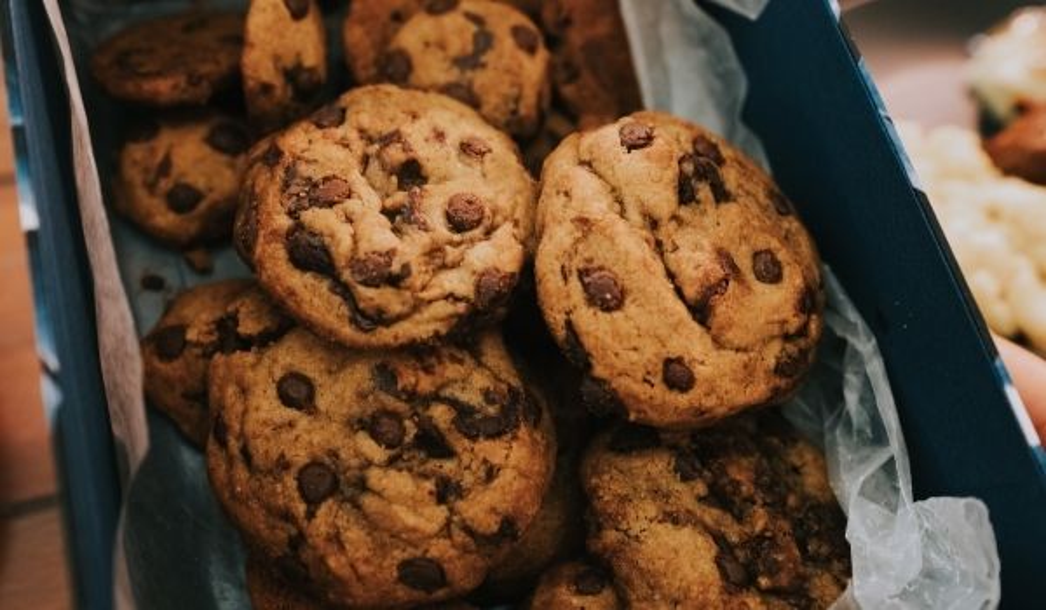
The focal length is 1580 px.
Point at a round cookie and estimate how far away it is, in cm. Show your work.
Pixel: (675, 274)
Edge pixels: (581, 135), (762, 403)
Span in pixels = √((762 − 581)² + (403 − 135)²) = 323 px
Actual span ≈ 7.3 cm
Depth = focal length × actual span / span in pixels = 1580 × 7.3 / 323 = 35.7 cm
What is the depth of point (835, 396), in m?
0.403
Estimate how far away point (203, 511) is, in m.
0.399
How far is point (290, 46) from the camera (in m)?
0.385
